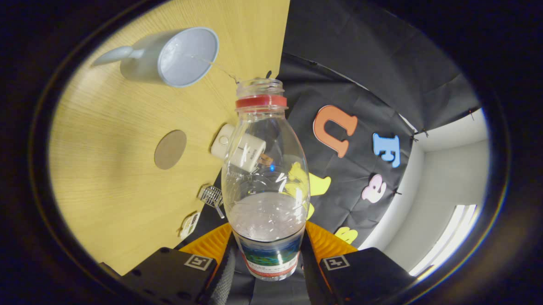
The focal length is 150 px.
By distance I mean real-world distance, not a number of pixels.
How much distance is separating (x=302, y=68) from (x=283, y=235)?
3.721 feet

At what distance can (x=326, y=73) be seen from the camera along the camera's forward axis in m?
0.920

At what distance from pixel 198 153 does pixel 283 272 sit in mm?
492

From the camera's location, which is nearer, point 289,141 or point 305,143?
point 289,141

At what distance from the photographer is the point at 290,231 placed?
0.089 metres

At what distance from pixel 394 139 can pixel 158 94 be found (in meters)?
1.568

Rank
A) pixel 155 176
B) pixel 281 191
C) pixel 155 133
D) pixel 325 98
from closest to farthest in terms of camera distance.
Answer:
1. pixel 281 191
2. pixel 155 133
3. pixel 155 176
4. pixel 325 98

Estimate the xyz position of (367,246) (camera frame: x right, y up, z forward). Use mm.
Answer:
(1038, -1108, 1037)

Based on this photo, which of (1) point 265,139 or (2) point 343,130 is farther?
(2) point 343,130

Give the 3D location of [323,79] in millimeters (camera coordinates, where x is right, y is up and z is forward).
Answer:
(372, 612, 922)

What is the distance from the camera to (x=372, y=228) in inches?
39.17

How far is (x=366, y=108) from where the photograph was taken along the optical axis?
95.2cm

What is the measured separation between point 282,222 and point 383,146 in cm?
131.3

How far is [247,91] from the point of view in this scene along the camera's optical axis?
9.1cm

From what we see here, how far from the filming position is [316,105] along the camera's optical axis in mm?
903

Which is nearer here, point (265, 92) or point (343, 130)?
point (265, 92)

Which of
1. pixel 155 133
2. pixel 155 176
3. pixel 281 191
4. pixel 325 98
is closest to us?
pixel 281 191

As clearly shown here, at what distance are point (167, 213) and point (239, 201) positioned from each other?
0.520 m

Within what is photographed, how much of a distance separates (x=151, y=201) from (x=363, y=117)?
1.328 m

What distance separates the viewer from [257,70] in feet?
1.858

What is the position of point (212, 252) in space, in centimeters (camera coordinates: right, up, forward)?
(-4.1, -7.9, 7.7)

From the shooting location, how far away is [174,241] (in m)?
0.474

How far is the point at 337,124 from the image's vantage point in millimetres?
930
